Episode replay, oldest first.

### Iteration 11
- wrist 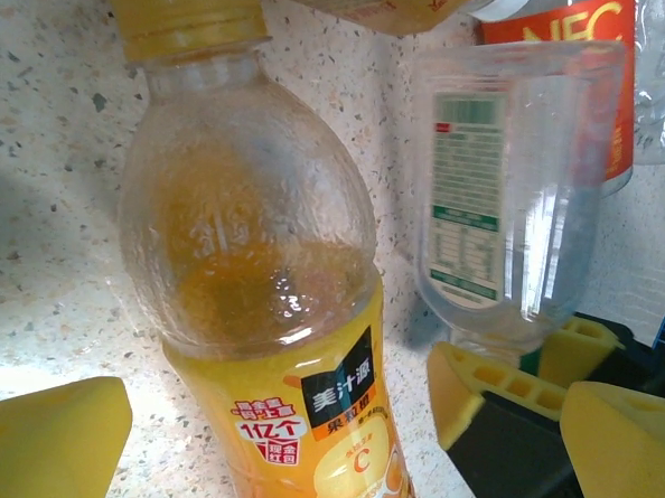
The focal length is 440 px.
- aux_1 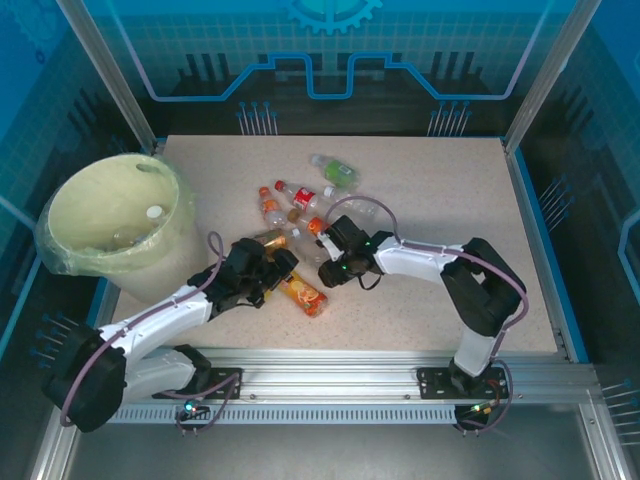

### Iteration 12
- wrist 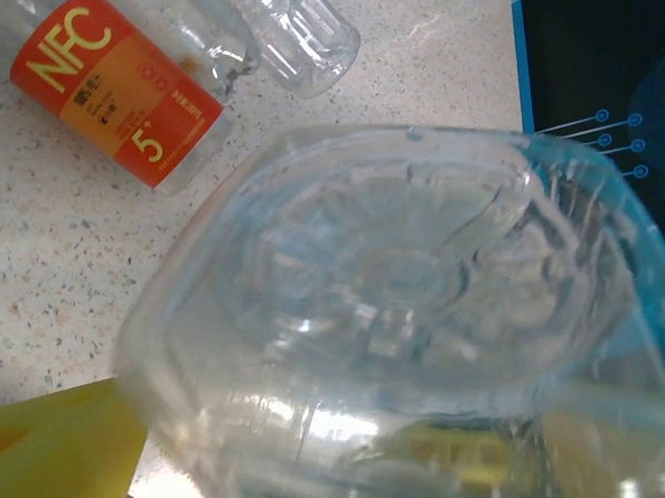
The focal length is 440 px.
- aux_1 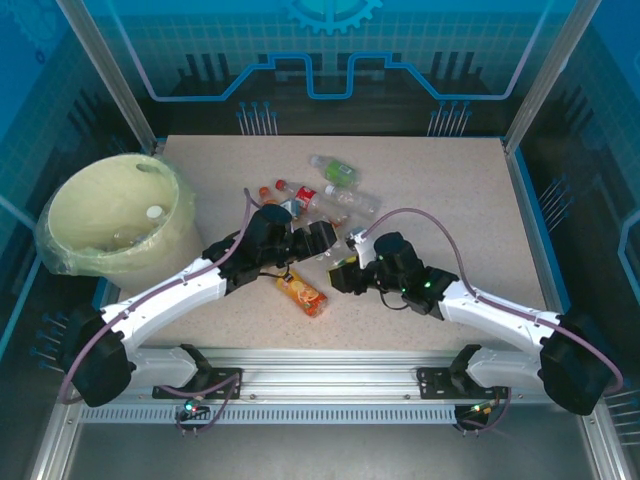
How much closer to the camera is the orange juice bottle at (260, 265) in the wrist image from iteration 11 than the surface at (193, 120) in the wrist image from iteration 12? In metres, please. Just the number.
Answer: 0.114
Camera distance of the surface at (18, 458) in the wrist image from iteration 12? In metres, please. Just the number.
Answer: 0.062
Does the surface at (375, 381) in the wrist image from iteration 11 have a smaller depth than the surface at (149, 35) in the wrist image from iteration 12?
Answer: yes
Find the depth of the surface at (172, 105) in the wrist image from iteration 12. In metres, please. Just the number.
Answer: 0.201
